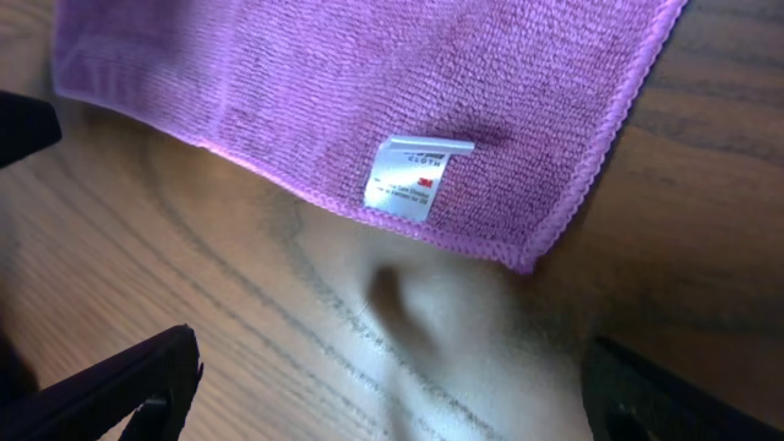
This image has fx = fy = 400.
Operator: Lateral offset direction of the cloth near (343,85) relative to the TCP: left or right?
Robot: left
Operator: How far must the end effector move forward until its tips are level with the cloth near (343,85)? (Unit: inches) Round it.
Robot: around 2 inches
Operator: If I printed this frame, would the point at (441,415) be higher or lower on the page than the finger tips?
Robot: lower
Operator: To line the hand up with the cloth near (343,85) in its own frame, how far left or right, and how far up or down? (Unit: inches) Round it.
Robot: 1 inch left / 2 inches up
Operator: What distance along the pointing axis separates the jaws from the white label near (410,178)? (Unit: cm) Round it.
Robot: around 3 centimeters
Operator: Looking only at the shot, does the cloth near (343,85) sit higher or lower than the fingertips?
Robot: higher
